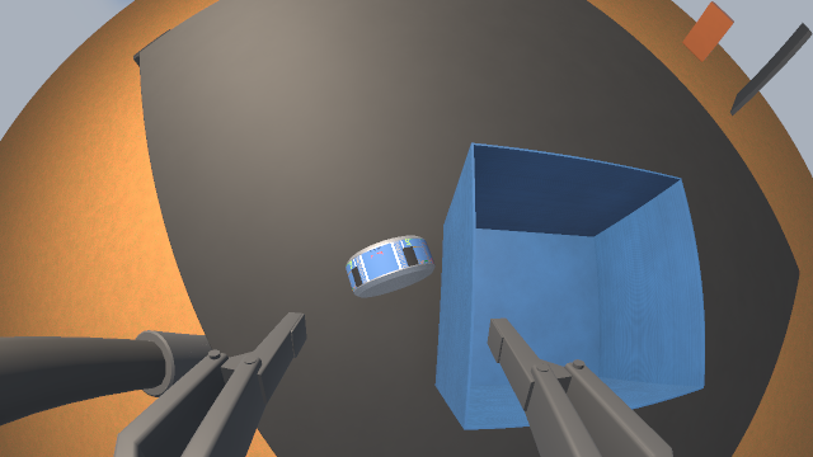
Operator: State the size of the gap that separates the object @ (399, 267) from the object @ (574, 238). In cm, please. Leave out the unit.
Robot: 1.1
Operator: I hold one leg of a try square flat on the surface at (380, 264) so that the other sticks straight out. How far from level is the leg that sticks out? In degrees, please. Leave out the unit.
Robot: 78
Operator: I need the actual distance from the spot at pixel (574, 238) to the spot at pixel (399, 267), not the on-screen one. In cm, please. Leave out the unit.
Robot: 24.4
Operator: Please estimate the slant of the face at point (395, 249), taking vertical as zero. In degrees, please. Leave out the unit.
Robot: 79
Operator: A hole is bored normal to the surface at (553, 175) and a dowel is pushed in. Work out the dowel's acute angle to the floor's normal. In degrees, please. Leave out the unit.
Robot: 90
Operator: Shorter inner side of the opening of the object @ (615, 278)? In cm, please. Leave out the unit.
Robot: 18.1
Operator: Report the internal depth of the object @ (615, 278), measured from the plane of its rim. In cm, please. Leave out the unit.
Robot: 16.9
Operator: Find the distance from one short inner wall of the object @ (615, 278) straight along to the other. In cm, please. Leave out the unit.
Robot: 20.3
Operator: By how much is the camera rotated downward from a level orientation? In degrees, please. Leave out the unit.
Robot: 71
